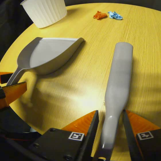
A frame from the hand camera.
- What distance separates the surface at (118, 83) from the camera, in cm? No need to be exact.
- approximately 12 cm
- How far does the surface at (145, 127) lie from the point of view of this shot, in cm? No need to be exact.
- approximately 8 cm
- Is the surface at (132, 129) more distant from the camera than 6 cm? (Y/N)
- Y
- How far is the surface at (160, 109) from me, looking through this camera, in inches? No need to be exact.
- approximately 5 in
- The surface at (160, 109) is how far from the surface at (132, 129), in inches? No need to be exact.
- approximately 5 in
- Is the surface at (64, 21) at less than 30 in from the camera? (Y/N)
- Y
